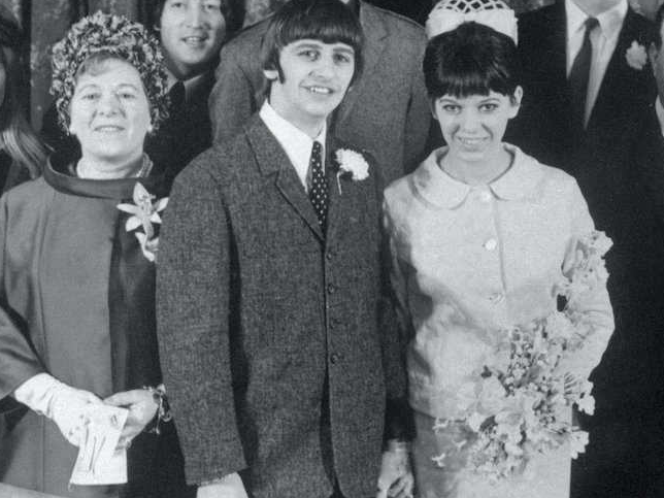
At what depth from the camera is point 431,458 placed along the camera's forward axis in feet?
9.26

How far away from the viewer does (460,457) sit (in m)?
2.81

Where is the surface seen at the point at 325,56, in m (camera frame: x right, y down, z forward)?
(-0.01, -0.40, 2.62)

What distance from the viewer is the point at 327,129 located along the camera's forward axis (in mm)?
2695

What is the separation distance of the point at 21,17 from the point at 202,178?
2.87 ft

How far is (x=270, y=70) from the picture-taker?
2.65 m

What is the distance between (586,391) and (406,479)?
17.4 inches

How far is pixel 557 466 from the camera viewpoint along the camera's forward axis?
9.37 feet

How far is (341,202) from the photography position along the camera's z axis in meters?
2.63

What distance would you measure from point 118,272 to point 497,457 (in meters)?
0.92

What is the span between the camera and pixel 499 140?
2.81 metres

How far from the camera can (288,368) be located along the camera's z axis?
258 centimetres

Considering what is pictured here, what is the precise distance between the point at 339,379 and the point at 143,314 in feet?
1.67

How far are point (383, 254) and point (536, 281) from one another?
349 mm

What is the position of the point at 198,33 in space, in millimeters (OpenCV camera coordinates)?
(-317, -511, 3012)

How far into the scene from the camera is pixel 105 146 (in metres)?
2.83

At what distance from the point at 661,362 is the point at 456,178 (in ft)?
2.18

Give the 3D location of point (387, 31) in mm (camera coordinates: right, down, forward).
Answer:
(124, -489, 2848)
